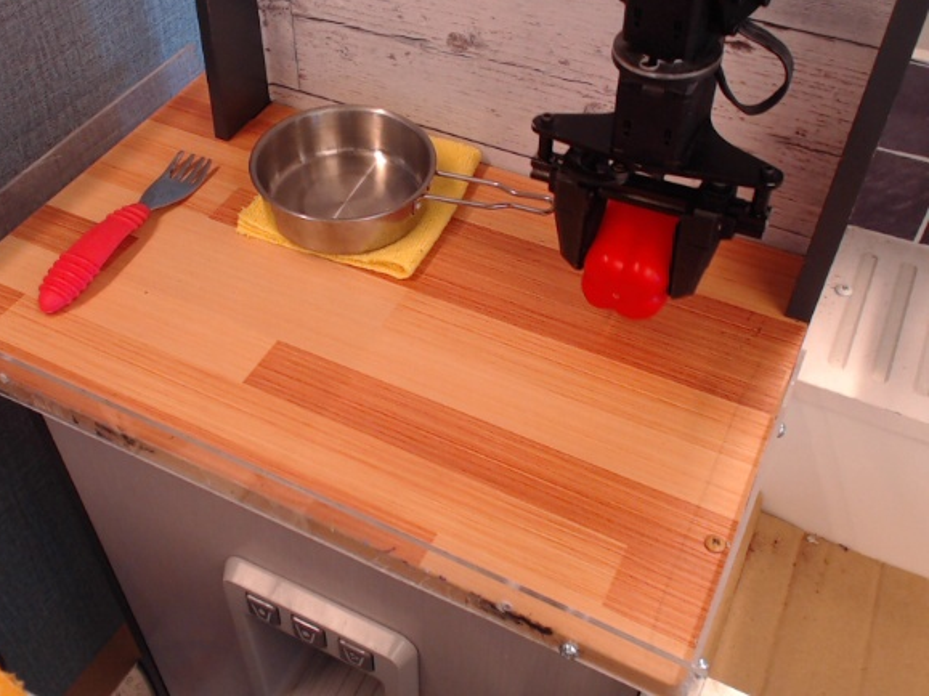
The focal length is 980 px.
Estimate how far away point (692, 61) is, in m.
0.352
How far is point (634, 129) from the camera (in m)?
0.381
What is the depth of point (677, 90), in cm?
36.2
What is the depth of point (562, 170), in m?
0.412
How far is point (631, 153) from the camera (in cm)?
38.9
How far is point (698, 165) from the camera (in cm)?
38.6
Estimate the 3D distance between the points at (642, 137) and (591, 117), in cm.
3.7
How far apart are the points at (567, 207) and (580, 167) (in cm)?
1.8
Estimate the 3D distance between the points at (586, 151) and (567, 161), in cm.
0.9
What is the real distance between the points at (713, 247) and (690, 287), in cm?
2.6
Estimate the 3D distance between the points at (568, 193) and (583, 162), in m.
0.014
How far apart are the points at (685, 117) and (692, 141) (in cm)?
2.8
